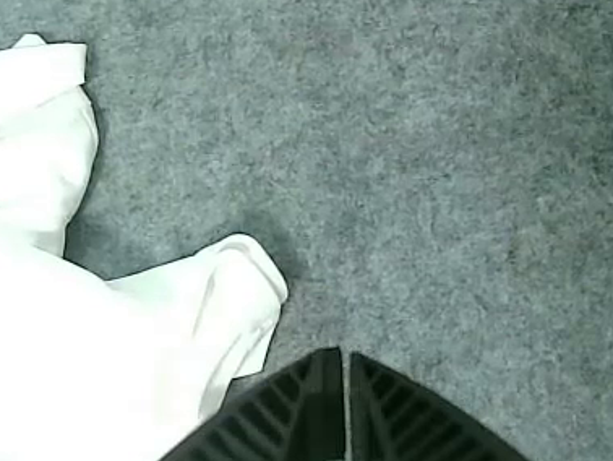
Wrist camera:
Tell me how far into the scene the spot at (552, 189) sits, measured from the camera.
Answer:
27 centimetres.
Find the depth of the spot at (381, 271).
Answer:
29 centimetres.
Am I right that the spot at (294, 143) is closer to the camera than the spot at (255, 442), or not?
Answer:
No.
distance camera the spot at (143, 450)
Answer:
30 centimetres.
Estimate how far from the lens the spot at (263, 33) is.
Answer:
31 centimetres.
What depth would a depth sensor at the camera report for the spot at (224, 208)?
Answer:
31 centimetres.
